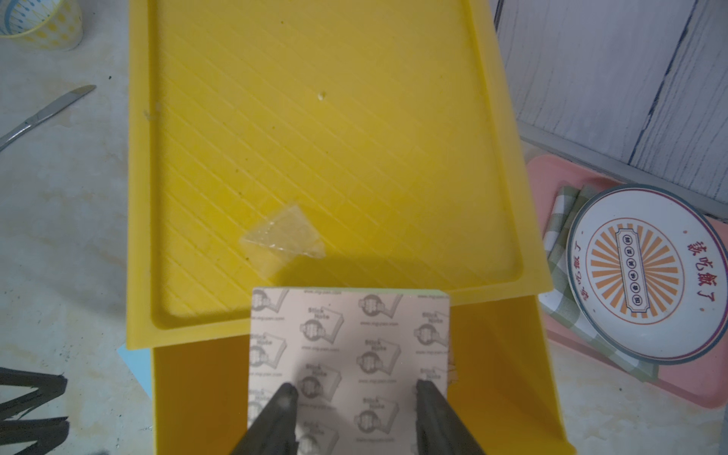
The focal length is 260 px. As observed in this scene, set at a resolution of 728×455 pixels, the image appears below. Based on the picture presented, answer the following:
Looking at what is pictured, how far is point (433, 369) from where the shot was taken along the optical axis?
0.085 metres

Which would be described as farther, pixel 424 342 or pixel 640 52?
pixel 640 52

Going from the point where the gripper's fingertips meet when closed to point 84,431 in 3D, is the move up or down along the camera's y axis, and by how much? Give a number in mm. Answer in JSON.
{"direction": "down", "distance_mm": 163}

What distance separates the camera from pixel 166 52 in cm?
13.2

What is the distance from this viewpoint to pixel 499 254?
120 millimetres

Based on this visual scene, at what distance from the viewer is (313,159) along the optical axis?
0.413ft

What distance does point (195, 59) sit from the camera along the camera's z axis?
13.2cm

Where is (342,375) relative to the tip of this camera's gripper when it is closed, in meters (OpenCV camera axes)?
(-0.006, -0.008, -0.010)

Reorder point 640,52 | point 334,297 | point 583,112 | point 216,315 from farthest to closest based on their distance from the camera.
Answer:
point 583,112, point 640,52, point 216,315, point 334,297

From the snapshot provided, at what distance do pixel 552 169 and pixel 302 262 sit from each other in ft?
1.272

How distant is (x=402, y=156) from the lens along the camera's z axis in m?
0.128

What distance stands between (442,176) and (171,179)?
0.131 metres

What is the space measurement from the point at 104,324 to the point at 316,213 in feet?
1.245

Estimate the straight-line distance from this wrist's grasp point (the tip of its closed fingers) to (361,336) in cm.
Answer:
2.2

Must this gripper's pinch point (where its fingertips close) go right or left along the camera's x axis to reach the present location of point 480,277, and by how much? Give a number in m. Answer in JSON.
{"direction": "right", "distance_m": 0.055}

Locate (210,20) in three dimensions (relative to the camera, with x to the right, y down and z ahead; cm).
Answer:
(-7.9, -10.8, 13.5)

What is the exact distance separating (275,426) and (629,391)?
17.79 inches

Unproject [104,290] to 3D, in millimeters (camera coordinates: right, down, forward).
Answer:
(-329, 62, 329)

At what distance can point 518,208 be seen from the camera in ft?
0.393

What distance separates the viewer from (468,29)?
0.140 meters

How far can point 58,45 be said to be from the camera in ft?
1.200

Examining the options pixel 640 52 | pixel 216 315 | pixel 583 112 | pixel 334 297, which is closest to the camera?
pixel 334 297

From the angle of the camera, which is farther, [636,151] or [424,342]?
[636,151]

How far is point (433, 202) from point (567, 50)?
1.012 feet

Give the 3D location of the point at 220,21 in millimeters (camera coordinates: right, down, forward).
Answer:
(-73, -107, 135)

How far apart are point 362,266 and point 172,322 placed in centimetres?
8.6

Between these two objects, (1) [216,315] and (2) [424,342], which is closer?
(2) [424,342]
